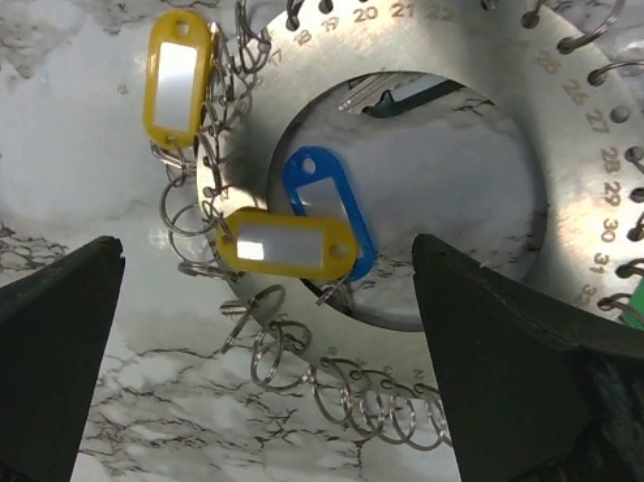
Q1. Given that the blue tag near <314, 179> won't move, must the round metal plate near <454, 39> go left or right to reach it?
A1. left

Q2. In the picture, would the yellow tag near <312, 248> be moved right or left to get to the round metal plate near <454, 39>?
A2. right

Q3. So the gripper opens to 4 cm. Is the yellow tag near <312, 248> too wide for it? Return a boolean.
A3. false

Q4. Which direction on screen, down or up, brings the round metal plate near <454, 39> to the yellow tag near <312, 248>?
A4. down

